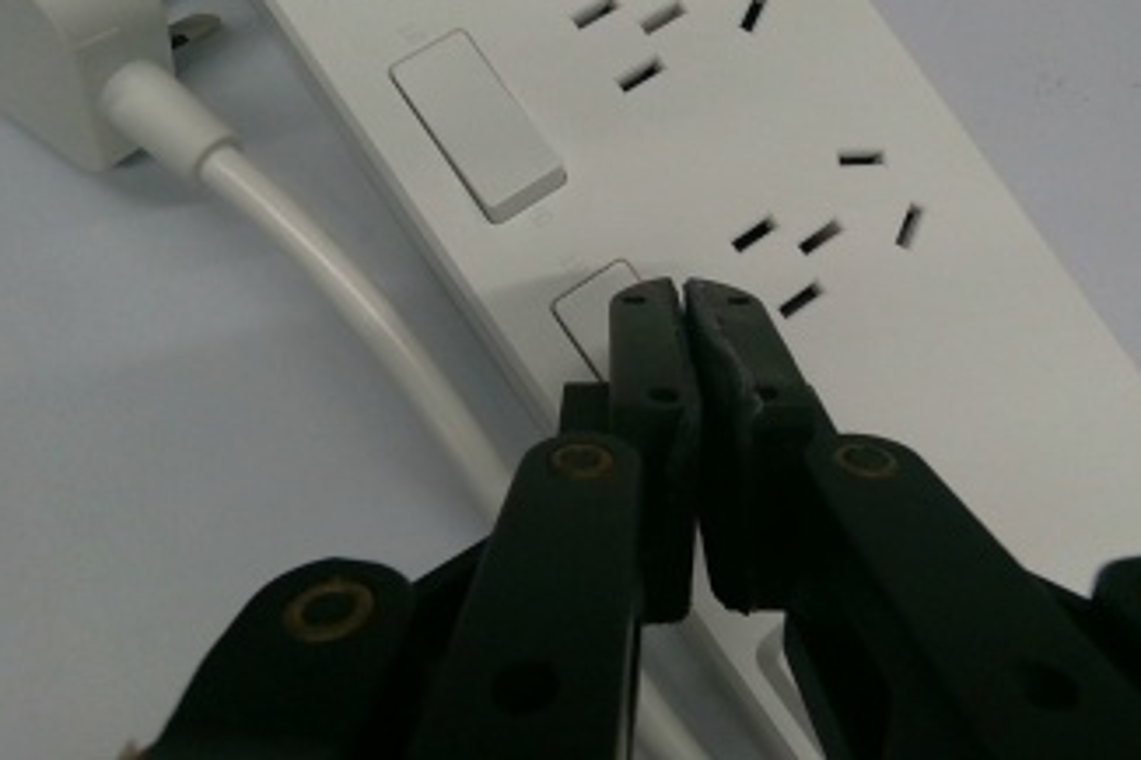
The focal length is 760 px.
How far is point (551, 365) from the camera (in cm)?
11.2
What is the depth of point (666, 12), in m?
0.125
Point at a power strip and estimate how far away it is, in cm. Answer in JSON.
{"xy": [628, 92], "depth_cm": 12.1}
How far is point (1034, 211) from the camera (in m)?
0.152
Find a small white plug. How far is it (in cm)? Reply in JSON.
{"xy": [36, 5], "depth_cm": 9.9}
